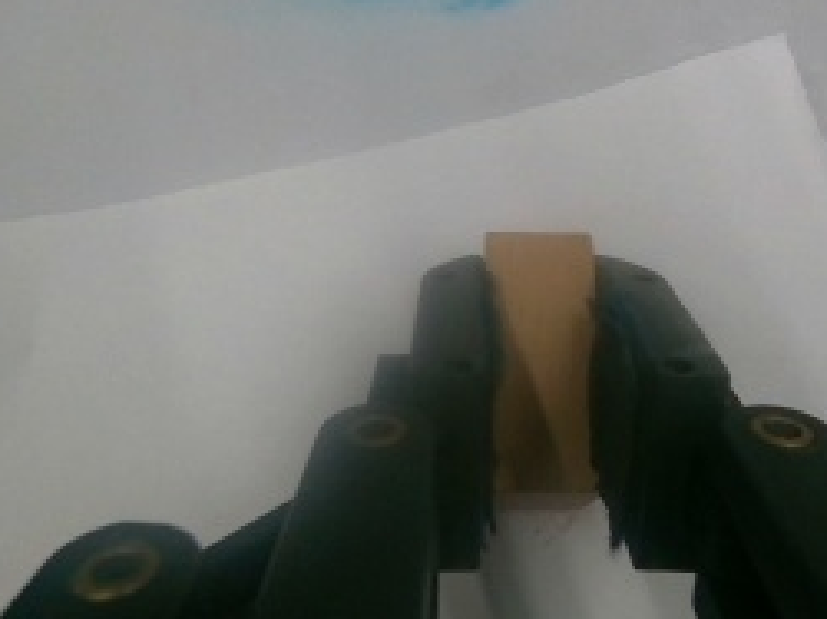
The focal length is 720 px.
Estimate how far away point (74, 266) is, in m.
0.12
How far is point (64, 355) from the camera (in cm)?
11.3
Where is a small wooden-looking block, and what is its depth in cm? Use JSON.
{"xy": [540, 259], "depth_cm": 9.6}
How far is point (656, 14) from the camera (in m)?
0.15
